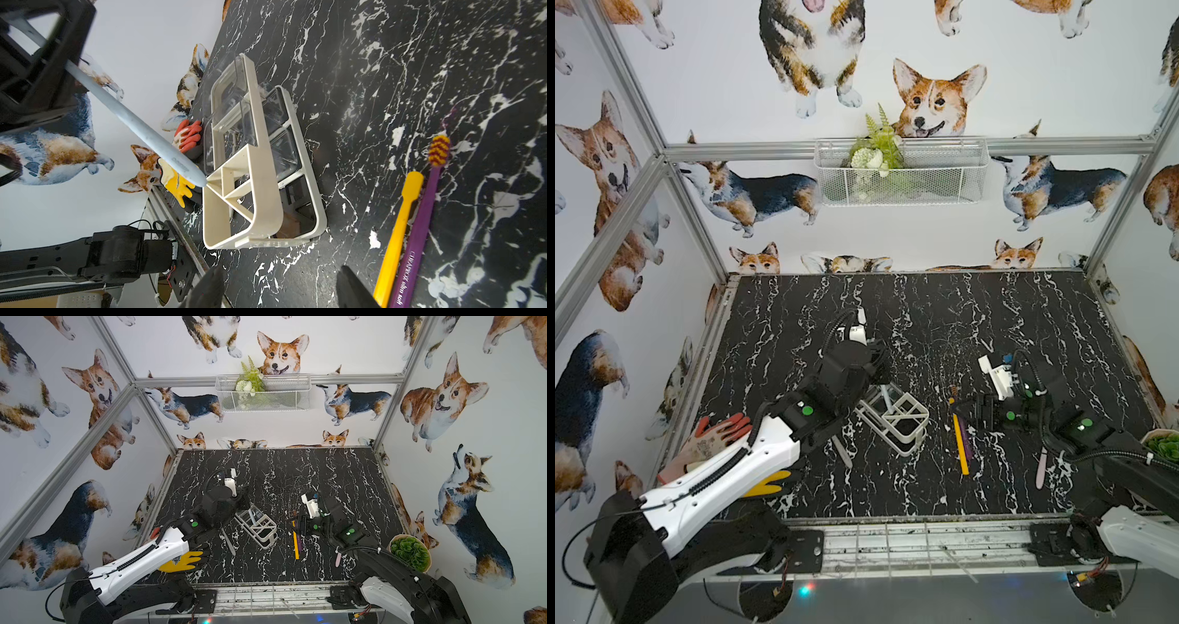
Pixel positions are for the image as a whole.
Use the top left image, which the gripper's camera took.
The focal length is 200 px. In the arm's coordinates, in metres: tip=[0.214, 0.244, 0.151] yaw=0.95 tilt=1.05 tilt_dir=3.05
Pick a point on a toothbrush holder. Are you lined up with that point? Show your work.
Toothbrush holder: pixel (266, 171)
Spot straight below the gripper: (379, 262)
Offset right in the picture ≈ -0.059 m
Offset up in the picture ≈ 0.074 m
Picture right, in the arm's axes = (cos(yaw), sin(yaw)) = (cos(0.95), sin(0.95)) = (0.582, 0.813)
Picture up, in the arm's axes = (-sin(yaw), cos(yaw)) = (-0.813, 0.582)
Move = offset right × picture right + offset up × picture up = -0.059 × (0.582, 0.813) + 0.074 × (-0.813, 0.582) = (-0.094, -0.005) m
Target = tip + move = (0.214, 0.244) + (-0.094, -0.005) = (0.120, 0.239) m
Length of the move = √((-0.094)² + (-0.005)²) = 0.094 m
Lined up (within 0.02 m)? 0.094 ≥ 0.02, so no
